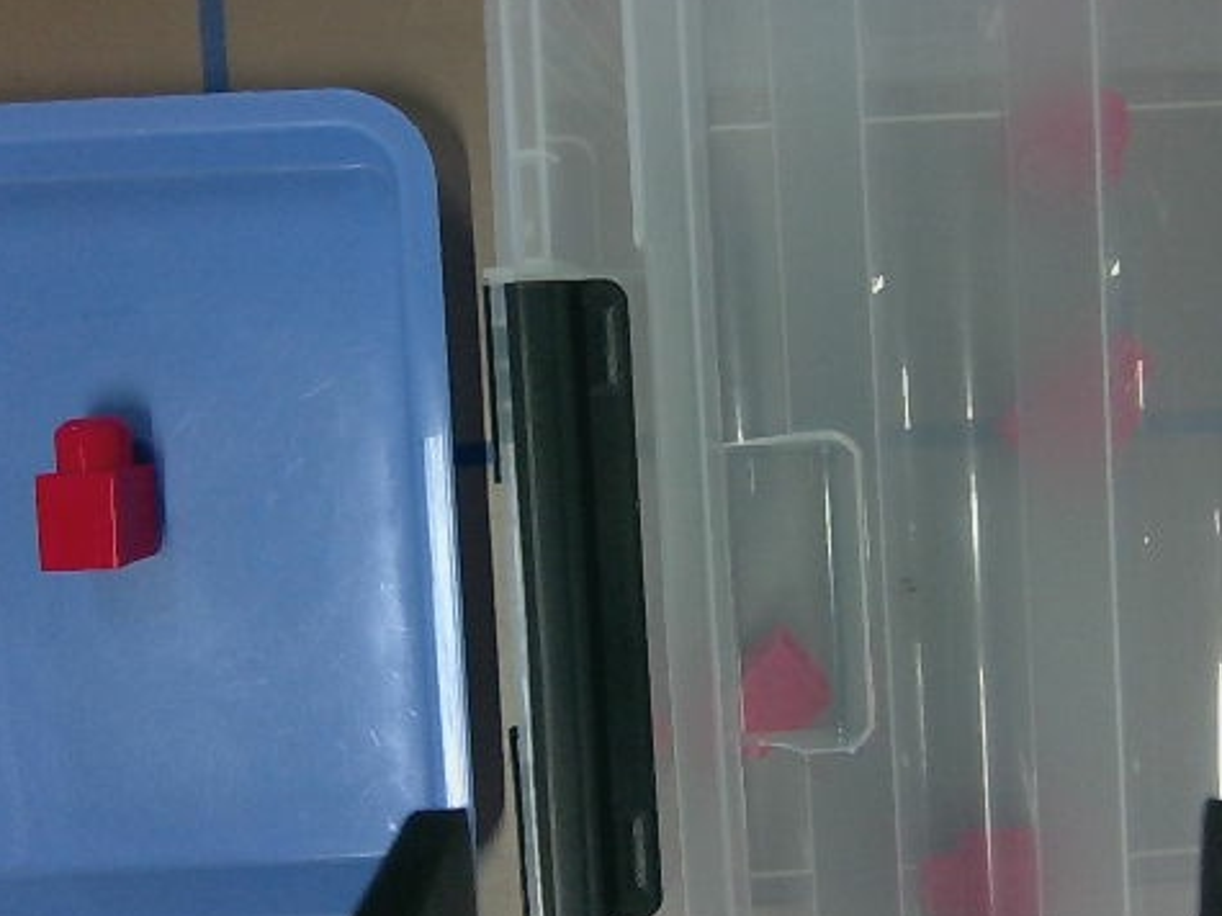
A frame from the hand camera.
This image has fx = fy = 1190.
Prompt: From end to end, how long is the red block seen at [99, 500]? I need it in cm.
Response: 5.8 centimetres.

